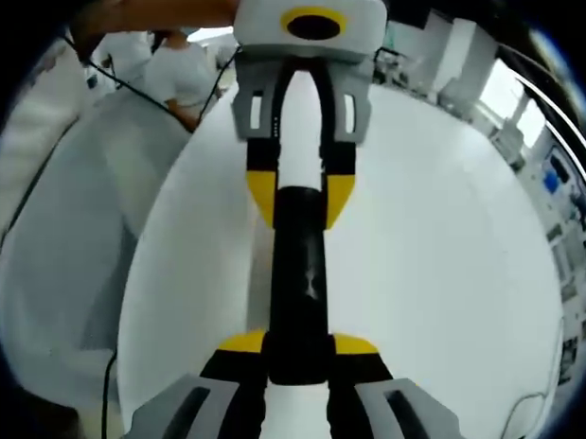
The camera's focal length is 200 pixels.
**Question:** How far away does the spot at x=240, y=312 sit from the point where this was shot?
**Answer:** The spot at x=240, y=312 sits about 16.0 centimetres away.

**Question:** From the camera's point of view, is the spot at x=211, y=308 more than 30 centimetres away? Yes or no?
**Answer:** no

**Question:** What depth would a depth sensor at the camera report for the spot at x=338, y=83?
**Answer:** That's 10.9 centimetres.

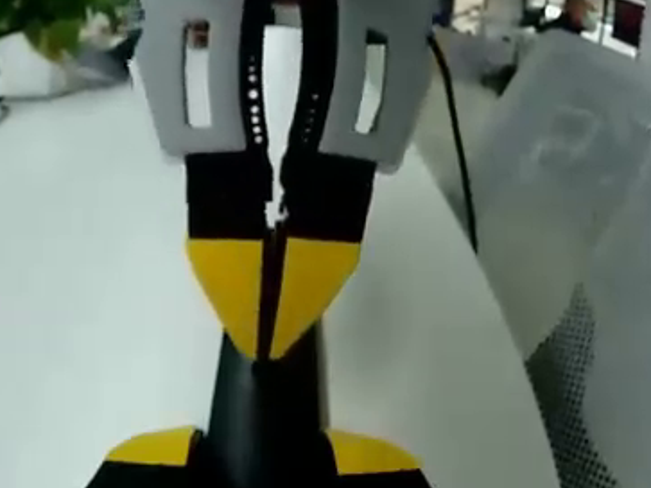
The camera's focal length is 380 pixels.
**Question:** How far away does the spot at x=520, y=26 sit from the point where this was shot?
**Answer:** The spot at x=520, y=26 sits about 370.9 centimetres away.

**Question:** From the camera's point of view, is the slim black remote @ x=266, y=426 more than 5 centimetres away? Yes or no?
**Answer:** yes

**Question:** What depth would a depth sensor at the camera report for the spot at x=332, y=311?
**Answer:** That's 18.2 centimetres.

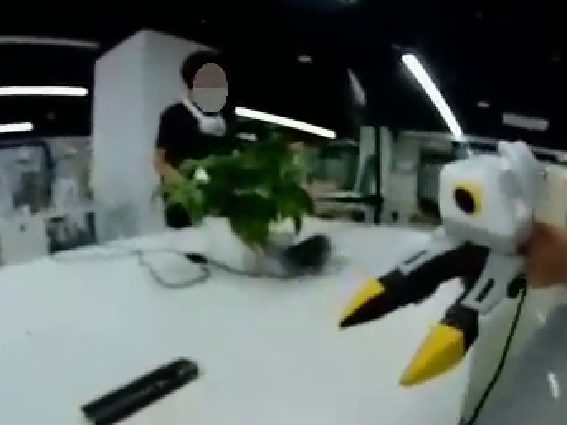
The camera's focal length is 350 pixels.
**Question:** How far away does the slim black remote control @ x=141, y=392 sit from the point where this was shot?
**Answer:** The slim black remote control @ x=141, y=392 sits about 31.5 centimetres away.

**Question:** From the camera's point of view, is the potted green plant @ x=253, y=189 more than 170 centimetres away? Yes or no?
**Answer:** no

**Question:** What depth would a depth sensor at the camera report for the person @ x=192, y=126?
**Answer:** That's 167.4 centimetres.

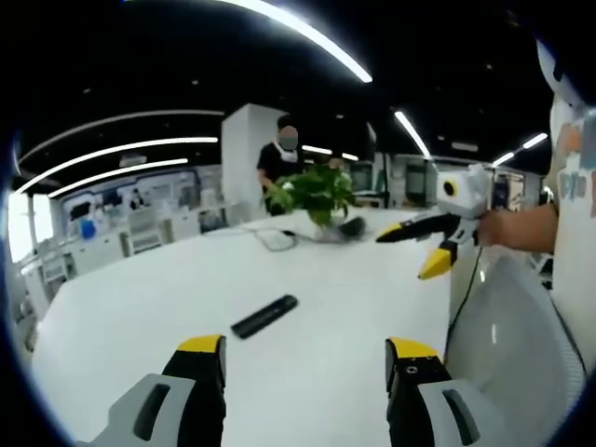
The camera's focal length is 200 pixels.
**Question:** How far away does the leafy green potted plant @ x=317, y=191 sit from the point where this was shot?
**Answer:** The leafy green potted plant @ x=317, y=191 sits about 73.1 centimetres away.

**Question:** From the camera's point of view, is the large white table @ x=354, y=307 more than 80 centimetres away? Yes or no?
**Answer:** no

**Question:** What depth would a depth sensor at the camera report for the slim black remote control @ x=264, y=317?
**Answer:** That's 34.5 centimetres.

